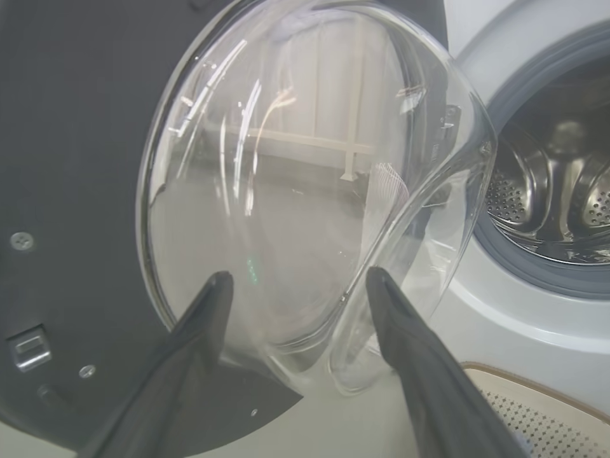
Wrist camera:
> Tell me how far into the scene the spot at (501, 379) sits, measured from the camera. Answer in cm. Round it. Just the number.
49
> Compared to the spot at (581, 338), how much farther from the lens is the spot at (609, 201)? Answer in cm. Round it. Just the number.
19
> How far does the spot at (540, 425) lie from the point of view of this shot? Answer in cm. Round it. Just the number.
48
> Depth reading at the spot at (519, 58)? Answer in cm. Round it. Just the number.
36
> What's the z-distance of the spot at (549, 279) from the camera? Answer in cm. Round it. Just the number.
43
